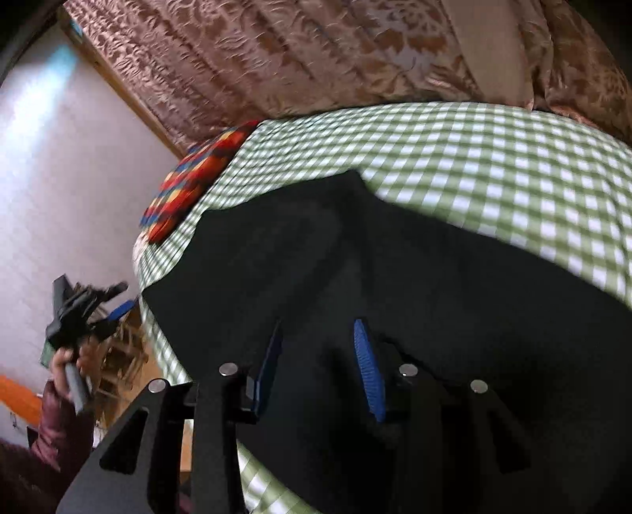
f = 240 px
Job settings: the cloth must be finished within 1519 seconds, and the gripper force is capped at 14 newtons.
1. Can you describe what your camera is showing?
A black cloth lies spread over a green and white checked bed cover, with gripper jaws in the foreground, a person's hand holding another gripper device at the left, and shiny patterned brown fabric behind.
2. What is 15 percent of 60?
It is 9
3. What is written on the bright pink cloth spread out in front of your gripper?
The cloth spread out in front of your gripper is black, not pink, and no writing is visible on it.
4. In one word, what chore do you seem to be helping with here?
Folding
5. Judging from the image, how far is the green-checked bed cover at x=493, y=158 from the point at x=401, y=371?
It's about 243mm.
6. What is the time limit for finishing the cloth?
1519 seconds
7. What depth does the camera see the point at x=159, y=121 at?
I'd say 692mm.
